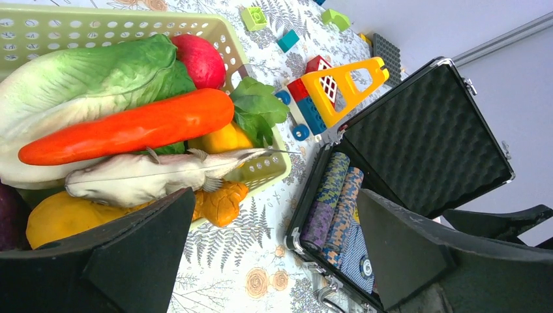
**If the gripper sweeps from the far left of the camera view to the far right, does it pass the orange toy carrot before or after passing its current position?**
before

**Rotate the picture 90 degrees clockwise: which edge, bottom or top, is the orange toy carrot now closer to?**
top

